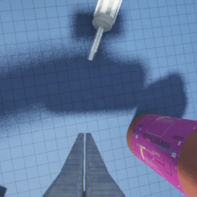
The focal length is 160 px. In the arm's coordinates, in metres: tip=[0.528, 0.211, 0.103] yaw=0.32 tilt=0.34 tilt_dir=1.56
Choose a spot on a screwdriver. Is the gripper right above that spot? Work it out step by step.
Screwdriver: pixel (103, 22)
Where the gripper would land: (77, 125)
Offset right in the image ≈ 0.025 m
Offset up in the image ≈ 0.113 m
Image right, in the arm's axes = (cos(yaw), sin(yaw)) = (cos(0.32), sin(0.32)) = (0.949, 0.315)
Image up, in the arm's axes = (-sin(yaw), cos(yaw)) = (-0.315, 0.949)
Move = offset right * image right + offset up * image up = 0.025 * (0.949, 0.315) + 0.113 * (-0.315, 0.949) = (-0.012, 0.115) m
Target = tip + move = (0.528, 0.211) + (-0.012, 0.115) = (0.516, 0.326) m
Length of the move = sqrt((-0.012)^2 + 0.115^2) = 0.116 m
Lined up (within 0.02 m)? 0.116 >= 0.02, so no
